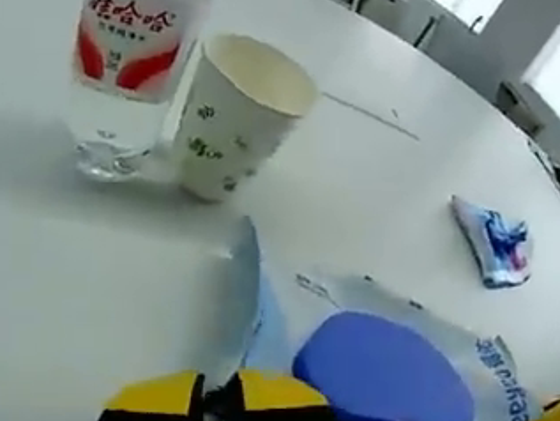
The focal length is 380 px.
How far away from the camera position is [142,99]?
0.501 feet

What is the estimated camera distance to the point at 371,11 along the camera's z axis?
295.3 centimetres

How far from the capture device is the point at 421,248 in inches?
12.05

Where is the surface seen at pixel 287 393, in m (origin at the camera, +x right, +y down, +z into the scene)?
(0.003, 0.049, 0.092)

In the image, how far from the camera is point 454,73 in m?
1.367

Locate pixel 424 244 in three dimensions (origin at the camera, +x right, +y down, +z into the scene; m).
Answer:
(0.129, 0.030, 0.312)

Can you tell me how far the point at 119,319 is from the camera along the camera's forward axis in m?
0.148

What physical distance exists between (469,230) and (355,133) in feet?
0.515

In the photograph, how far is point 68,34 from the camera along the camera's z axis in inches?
10.13

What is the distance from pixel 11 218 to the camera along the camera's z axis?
146 millimetres

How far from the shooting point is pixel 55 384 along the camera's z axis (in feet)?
0.380

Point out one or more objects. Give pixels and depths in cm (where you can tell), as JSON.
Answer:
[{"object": "blue-and-white wipes packet", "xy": [384, 372], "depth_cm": 16.1}, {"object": "clear water bottle", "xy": [143, 18]}, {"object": "small blue tissue pack", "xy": [493, 237], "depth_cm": 35.0}, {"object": "paper cup", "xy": [239, 112], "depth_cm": 16.4}]

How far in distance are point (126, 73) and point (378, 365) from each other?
0.173 metres

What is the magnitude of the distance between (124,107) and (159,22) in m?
0.045

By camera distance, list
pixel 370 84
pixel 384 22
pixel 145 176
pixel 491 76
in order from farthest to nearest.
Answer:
pixel 384 22 → pixel 491 76 → pixel 370 84 → pixel 145 176

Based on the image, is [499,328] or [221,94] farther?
[499,328]
